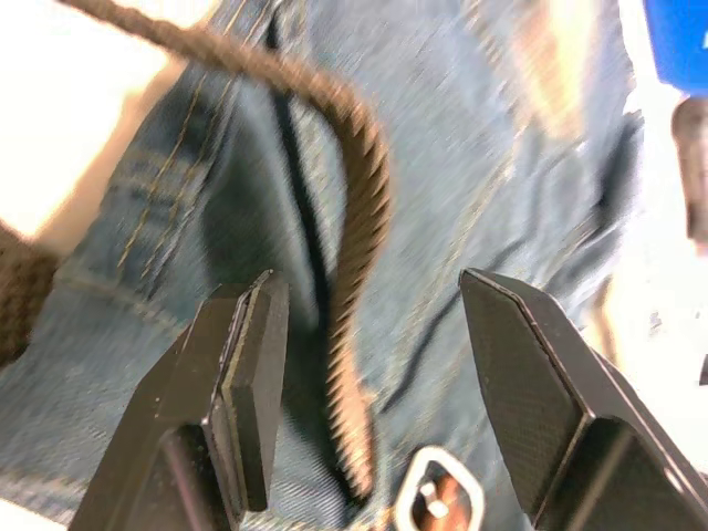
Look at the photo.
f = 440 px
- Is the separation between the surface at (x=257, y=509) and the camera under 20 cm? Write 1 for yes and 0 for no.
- 1
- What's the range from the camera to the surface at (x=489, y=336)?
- Approx. 8.6 cm
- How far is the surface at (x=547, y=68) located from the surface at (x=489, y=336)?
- Approx. 27.6 cm
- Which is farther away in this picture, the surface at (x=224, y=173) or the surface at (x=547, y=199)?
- The surface at (x=547, y=199)
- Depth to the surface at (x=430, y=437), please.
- Approx. 20.1 cm
